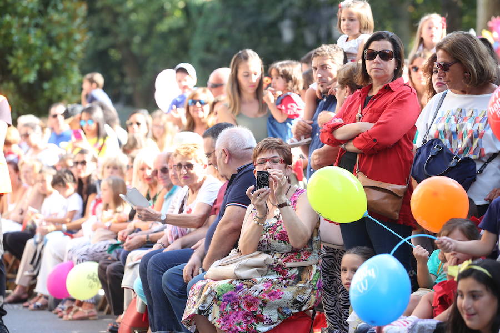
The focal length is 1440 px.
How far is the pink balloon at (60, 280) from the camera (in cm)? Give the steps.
Endpoints: (63, 262), (58, 299)
Physical span ≈ 38.3 cm
Span in pixels = √((63 - 58)² + (299 - 262)²) = 37 px
Depth = focal length × physical span / span in pixels = 1440 × 38.3 / 37 = 1490.6 cm
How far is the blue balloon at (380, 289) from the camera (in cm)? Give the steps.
Endpoints: (380, 253), (380, 326)
Physical span ≈ 34.8 cm
Span in pixels = 326 - 253 = 73 px
Depth = focal length × physical span / span in pixels = 1440 × 34.8 / 73 = 686.5 cm
